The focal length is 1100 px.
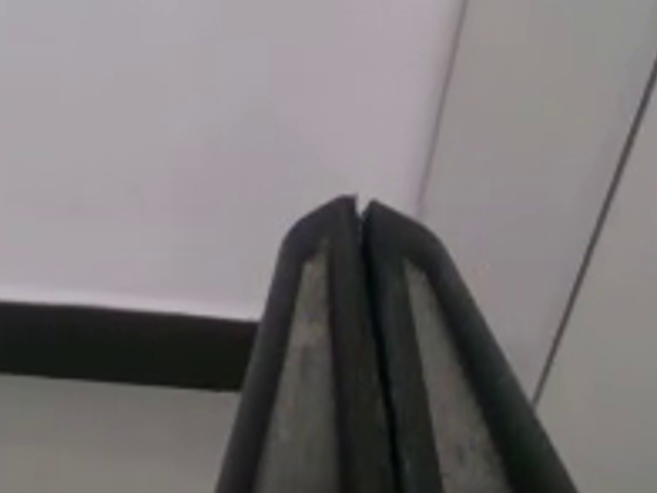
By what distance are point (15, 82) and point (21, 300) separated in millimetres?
145

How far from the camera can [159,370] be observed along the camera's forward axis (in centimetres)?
69.6

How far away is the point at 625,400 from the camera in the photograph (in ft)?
1.416

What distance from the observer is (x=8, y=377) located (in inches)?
27.06

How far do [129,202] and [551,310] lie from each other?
0.969ft

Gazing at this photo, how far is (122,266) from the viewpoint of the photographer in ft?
2.148

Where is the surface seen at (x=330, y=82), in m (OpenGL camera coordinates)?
(-0.001, 0.088, -0.593)

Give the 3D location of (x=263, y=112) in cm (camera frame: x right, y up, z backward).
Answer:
(-3.8, 7.3, -60.1)

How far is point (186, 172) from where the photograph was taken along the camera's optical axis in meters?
0.621

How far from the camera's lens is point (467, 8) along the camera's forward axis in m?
0.565

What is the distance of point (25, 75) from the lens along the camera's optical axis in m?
0.577

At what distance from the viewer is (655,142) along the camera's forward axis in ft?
1.165

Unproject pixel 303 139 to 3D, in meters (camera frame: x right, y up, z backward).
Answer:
(-0.016, 0.060, -0.613)

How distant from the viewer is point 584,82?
39.2cm

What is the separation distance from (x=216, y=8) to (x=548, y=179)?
0.726 feet

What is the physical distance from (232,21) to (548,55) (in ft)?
0.635
